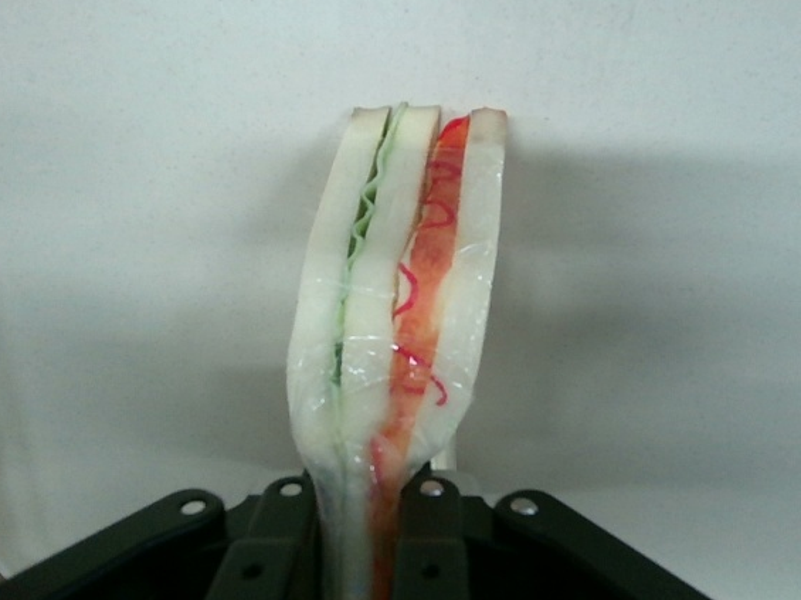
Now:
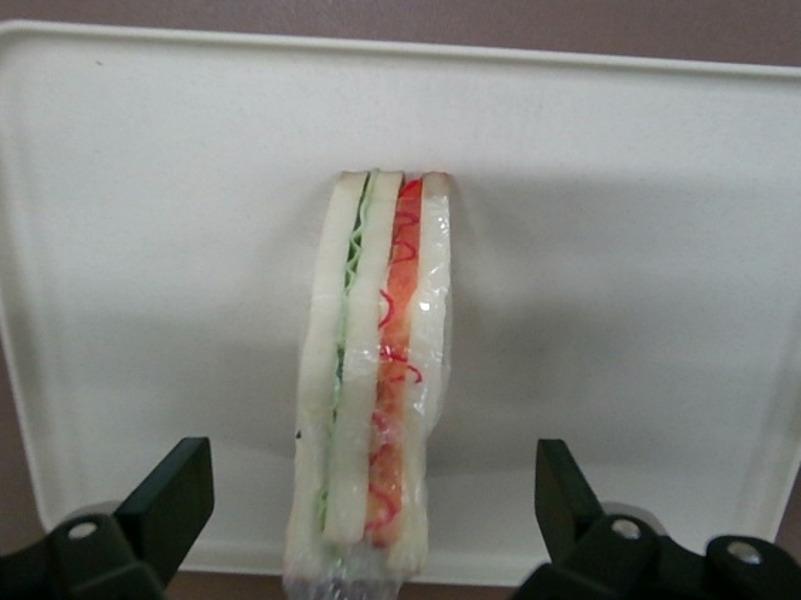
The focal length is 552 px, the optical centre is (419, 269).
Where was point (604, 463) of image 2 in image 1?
[688, 489]
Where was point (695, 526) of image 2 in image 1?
[800, 570]
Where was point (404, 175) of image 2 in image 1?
[441, 111]
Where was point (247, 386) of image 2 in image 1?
[237, 390]
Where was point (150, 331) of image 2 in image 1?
[114, 319]
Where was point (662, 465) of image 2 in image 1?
[763, 494]
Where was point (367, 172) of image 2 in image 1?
[389, 108]
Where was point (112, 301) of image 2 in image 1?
[64, 281]
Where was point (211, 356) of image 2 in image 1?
[192, 352]
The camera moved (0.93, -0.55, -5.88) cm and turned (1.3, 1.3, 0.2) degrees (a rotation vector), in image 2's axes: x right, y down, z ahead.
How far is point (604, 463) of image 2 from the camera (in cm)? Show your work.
Same point in image 1: (688, 489)
Lens distortion: small
With the camera's turn undone = (688, 489) rotated by (-1.3, -1.3, -0.2) degrees = (676, 500)
Parallax in x = 676 - 604 = 72 px
Pixels from centre = 676 - 419 = 257 px
Depth = (focal length * move right - pixels from centre * move ahead) / parallax = (552 * 0.93 - 257 * (-5.88)) / 72 = (513.36 - (-1511.16)) / 72 = 2024.52 / 72 = 28.1 cm
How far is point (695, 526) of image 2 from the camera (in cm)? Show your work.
Same point in image 1: (800, 570)
Lens distortion: small
With the camera's turn undone = (800, 570) rotated by (-1.3, -1.3, -0.2) degrees = (787, 580)
Parallax in x = 787 - 695 = 92 px
Pixels from centre = 787 - 419 = 368 px
Depth = (focal length * move right - pixels from centre * move ahead) / parallax = (552 * 0.93 - 368 * (-5.88)) / 92 = (513.36 - (-2163.84)) / 92 = 2677.2 / 92 = 29.1 cm
